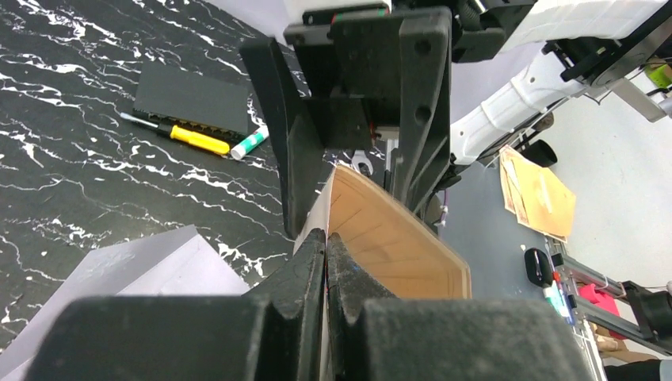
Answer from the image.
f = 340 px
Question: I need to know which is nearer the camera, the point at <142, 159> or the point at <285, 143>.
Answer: The point at <285, 143>.

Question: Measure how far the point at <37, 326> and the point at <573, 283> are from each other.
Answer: 39.5 in.

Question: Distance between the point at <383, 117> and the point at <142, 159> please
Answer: 14.4 in.

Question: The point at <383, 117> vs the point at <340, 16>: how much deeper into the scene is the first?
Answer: 1.8 in.

